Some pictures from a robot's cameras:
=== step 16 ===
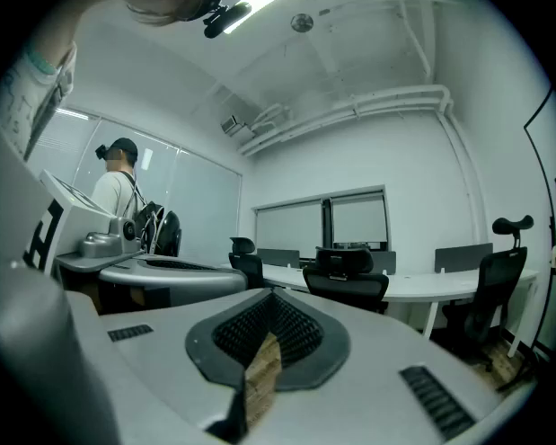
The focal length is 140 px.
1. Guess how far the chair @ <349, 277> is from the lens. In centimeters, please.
around 63 centimeters
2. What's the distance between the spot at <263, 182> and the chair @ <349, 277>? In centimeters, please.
around 215 centimeters
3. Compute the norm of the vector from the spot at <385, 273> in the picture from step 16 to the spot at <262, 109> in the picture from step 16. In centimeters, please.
around 314 centimeters
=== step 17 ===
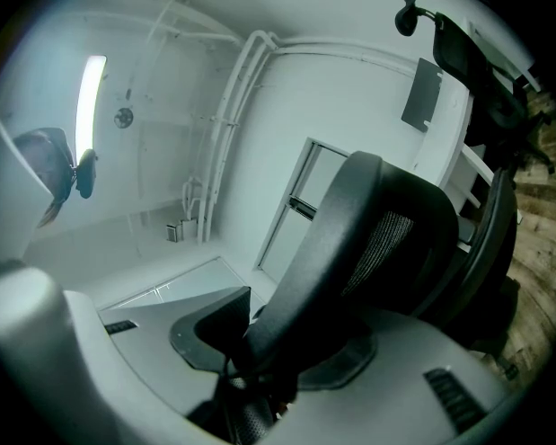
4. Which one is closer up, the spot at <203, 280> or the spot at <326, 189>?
the spot at <326, 189>
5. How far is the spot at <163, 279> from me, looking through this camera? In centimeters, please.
around 150 centimeters
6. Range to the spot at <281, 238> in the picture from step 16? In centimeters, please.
around 219 centimeters
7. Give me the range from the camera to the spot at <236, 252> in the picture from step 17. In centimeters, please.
around 240 centimeters
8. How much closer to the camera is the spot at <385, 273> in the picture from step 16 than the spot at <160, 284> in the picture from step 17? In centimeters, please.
31 centimeters
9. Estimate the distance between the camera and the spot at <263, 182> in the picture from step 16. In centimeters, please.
around 242 centimeters
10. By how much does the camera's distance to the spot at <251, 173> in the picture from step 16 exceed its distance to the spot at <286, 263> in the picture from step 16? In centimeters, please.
around 73 centimeters
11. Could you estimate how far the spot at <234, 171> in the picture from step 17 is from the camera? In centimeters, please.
around 196 centimeters
